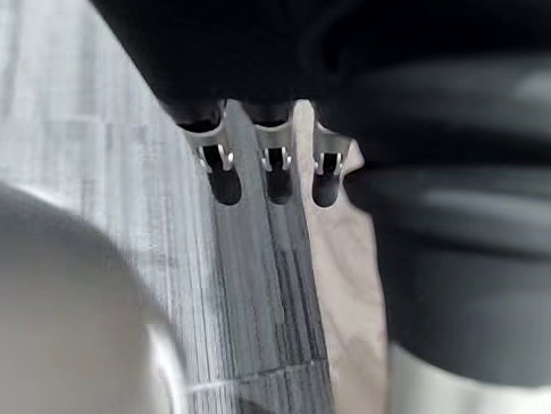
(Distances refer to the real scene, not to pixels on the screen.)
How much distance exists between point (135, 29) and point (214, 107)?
34 mm

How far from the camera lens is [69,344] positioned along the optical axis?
0.194 meters

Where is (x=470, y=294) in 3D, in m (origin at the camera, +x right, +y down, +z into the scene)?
(0.037, 0.016, 0.063)

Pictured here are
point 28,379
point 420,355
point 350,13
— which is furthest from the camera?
point 28,379

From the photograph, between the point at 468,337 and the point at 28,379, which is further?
the point at 28,379

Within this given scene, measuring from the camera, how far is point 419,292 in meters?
0.068

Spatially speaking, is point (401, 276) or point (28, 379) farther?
point (28, 379)

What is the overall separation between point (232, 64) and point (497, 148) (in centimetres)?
5.2

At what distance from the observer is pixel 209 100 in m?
0.090

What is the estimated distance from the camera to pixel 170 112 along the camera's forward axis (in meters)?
0.100

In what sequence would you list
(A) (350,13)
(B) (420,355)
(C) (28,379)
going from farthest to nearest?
(C) (28,379), (B) (420,355), (A) (350,13)

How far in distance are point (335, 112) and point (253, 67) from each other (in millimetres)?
19

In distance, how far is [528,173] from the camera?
54 millimetres

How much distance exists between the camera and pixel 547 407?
0.216 ft

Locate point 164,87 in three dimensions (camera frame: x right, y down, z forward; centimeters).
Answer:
(-2.6, -2.8, 8.4)

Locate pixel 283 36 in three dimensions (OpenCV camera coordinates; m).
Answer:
(0.002, -0.030, 0.063)

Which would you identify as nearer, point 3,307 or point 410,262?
point 410,262

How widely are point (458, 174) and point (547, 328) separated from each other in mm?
34

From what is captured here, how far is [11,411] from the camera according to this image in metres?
0.159

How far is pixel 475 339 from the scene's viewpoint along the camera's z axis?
6.5cm

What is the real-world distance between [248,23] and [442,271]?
58mm

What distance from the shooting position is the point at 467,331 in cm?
6.5
